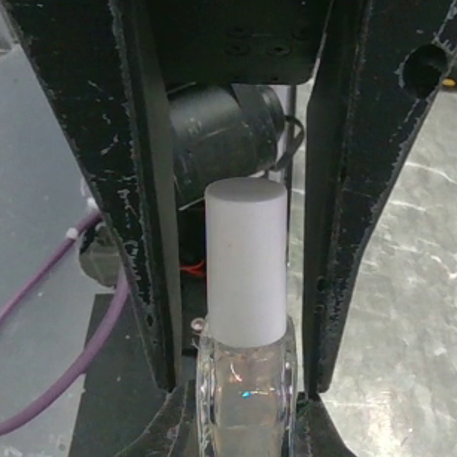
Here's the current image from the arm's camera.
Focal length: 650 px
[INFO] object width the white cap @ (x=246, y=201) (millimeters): 15
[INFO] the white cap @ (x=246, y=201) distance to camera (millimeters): 117
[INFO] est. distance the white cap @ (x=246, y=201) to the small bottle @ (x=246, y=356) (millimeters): 31
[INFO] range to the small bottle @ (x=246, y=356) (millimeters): 130
